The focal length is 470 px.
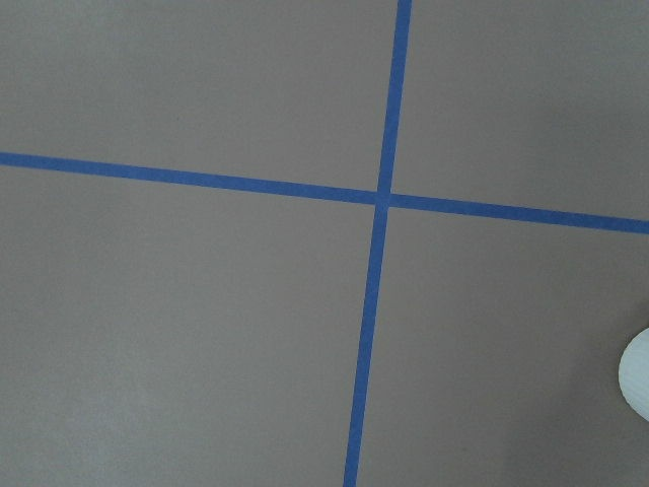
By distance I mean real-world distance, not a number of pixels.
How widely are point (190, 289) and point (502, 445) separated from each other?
263 millimetres

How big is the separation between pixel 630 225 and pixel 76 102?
16.41 inches

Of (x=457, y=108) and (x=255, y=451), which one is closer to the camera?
(x=457, y=108)

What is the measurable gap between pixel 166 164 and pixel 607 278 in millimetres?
335

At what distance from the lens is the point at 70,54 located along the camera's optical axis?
0.35 m

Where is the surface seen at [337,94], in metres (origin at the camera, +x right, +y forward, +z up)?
(0.009, 0.343, 0.110)

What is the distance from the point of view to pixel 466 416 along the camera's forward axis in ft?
1.16

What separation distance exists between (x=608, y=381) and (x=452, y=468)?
13.2 cm

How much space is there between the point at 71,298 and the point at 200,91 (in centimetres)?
18.6

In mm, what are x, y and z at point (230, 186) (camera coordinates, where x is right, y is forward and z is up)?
(-70, 351, 45)

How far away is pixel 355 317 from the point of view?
13.90 inches

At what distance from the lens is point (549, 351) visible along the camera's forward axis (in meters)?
0.35

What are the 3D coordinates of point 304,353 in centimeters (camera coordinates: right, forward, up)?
(-1.5, 35.7, -8.1)

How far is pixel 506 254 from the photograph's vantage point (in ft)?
1.13

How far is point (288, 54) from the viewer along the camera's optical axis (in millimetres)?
343

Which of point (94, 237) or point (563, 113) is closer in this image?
point (563, 113)

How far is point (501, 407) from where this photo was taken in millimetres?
352

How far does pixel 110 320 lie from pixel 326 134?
0.22 metres

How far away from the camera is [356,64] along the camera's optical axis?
34.1 cm

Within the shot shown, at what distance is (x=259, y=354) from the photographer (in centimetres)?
35.9
